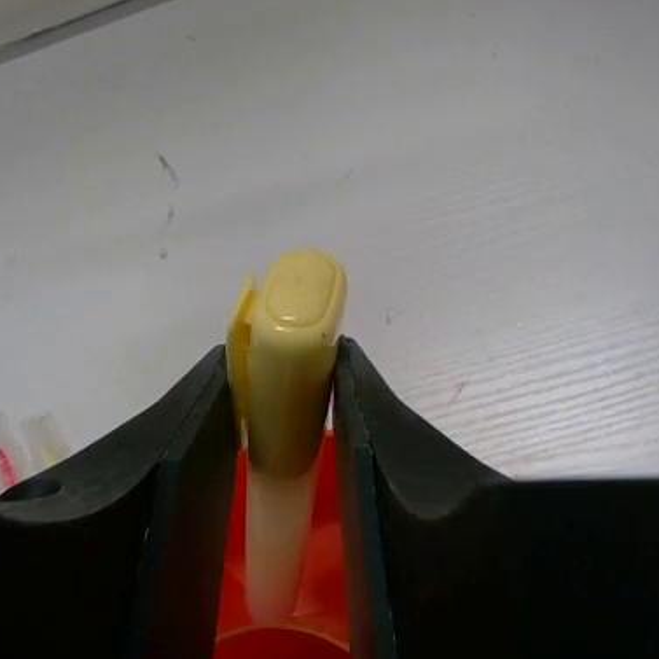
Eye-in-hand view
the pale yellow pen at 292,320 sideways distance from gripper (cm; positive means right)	+0.2
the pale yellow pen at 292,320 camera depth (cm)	11.1
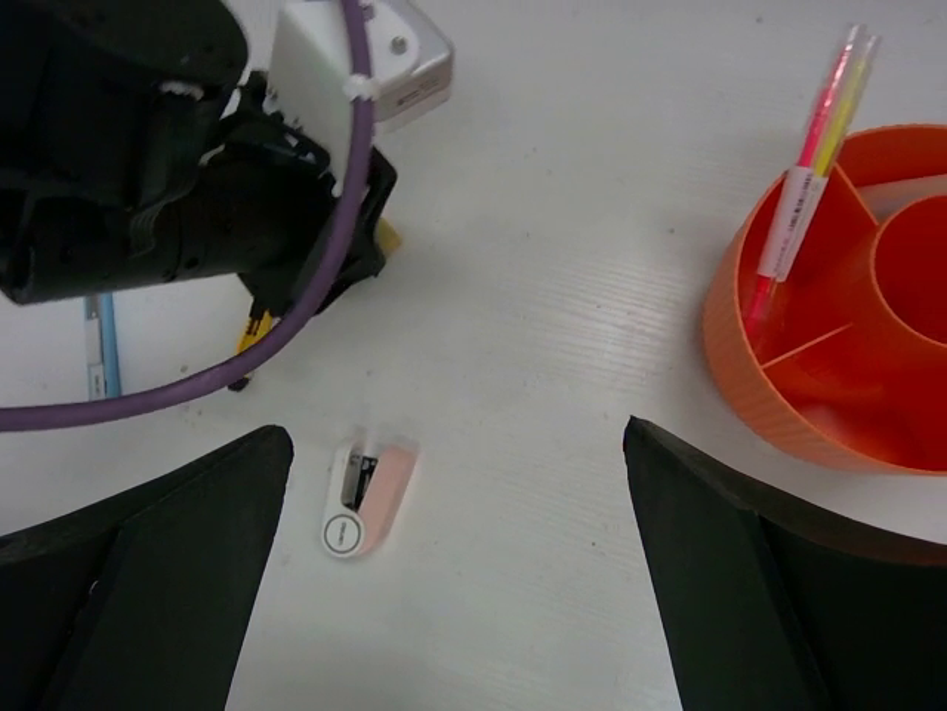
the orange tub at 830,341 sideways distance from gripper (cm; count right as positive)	+16.0
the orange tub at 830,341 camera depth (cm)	25.2
